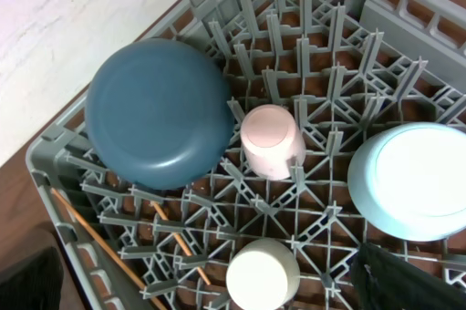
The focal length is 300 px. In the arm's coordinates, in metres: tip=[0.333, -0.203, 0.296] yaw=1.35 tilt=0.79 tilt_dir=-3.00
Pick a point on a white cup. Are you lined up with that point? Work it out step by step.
White cup: at (263, 279)
Spot straight below the gripper: (274, 260)
Offset right in the image ≈ -0.011 m
Offset up in the image ≈ -0.018 m
Image right, in the arm's axes = (cos(yaw), sin(yaw)) = (cos(1.35), sin(1.35)) = (0.219, 0.976)
Image up, in the arm's axes = (-sin(yaw), cos(yaw)) = (-0.976, 0.219)
Move = offset right × image right + offset up × image up = -0.011 × (0.219, 0.976) + (-0.018) × (-0.976, 0.219) = (0.015, -0.015) m
Goal = tip + move = (0.333, -0.203) + (0.015, -0.015) = (0.348, -0.218) m
Length of the move = √(0.015² + (-0.015)²) = 0.021 m
Lined up (within 0.02 m)? 0.021 ≥ 0.02, so no
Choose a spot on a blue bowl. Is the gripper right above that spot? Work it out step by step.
Blue bowl: at (160, 118)
Spot straight below the gripper: (274, 260)
Offset right in the image ≈ -0.123 m
Offset up in the image ≈ 0.158 m
Image right, in the arm's axes = (cos(yaw), sin(yaw)) = (cos(1.35), sin(1.35)) = (0.219, 0.976)
Image up, in the arm's axes = (-sin(yaw), cos(yaw)) = (-0.976, 0.219)
Move = offset right × image right + offset up × image up = -0.123 × (0.219, 0.976) + 0.158 × (-0.976, 0.219) = (-0.181, -0.085) m
Goal = tip + move = (0.333, -0.203) + (-0.181, -0.085) = (0.152, -0.288) m
Length of the move = √((-0.181)² + (-0.085)²) = 0.200 m
Lined up (within 0.02 m)? 0.200 ≥ 0.02, so no
